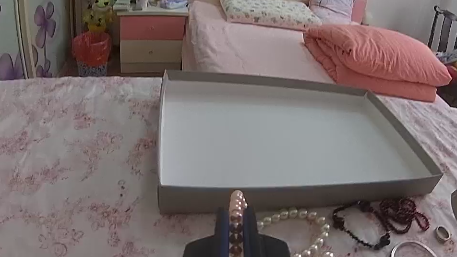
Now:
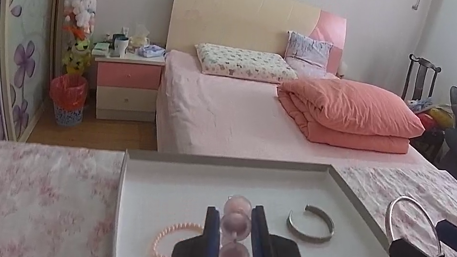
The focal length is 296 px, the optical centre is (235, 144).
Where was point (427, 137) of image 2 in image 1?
[453, 89]
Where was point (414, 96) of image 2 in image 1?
[440, 48]
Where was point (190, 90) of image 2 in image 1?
[216, 37]
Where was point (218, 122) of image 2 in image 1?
[246, 66]
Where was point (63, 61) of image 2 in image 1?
[84, 20]
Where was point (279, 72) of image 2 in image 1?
[305, 20]
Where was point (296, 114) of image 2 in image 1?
[324, 58]
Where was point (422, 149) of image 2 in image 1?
[449, 100]
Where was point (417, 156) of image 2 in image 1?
[444, 105]
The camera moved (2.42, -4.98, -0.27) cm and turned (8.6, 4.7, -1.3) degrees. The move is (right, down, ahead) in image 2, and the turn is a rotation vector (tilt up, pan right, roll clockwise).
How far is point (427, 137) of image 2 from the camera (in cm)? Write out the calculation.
In image 1: (453, 89)
Lens distortion: too large to triangulate
Depth by eye ≈ 215.5 cm
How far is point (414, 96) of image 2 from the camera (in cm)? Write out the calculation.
In image 1: (440, 48)
Lens distortion: too large to triangulate
Depth by eye ≈ 237.3 cm
